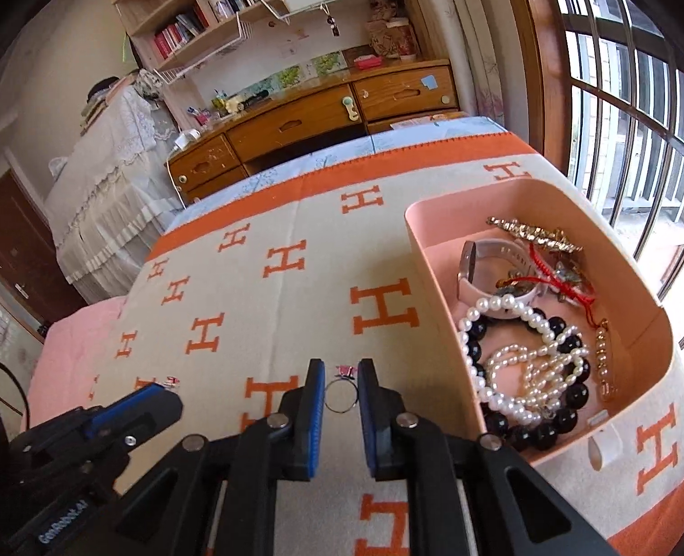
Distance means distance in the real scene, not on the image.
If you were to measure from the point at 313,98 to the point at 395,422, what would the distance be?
97.4cm

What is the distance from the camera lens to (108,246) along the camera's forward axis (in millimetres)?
1137

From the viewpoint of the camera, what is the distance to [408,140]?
0.379 meters

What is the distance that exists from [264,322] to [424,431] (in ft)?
0.594

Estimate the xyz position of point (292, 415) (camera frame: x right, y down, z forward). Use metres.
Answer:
(-0.016, 0.044, 0.081)

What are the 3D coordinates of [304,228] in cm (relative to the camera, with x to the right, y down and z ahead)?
(-4.1, -5.4, 29.9)

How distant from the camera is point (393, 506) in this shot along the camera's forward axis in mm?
108

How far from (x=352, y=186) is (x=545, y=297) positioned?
0.824ft

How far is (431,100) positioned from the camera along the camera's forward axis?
0.757 meters

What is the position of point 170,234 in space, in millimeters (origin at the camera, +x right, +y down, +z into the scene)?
(-341, -92, 470)

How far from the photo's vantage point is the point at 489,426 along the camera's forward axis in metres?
0.107

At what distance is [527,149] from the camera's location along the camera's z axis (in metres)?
0.278

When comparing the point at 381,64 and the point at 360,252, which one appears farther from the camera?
the point at 381,64

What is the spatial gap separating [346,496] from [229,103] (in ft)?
4.944

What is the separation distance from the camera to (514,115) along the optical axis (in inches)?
25.48

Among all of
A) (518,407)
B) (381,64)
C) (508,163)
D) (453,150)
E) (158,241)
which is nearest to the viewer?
(518,407)

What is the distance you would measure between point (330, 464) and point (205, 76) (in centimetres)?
170.7

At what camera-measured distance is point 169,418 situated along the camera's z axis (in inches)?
4.33

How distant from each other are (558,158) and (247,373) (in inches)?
35.96

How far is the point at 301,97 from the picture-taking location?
0.789m

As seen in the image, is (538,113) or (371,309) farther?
(538,113)

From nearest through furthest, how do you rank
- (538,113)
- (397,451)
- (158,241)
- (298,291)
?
(397,451)
(298,291)
(158,241)
(538,113)

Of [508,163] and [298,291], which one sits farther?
[508,163]
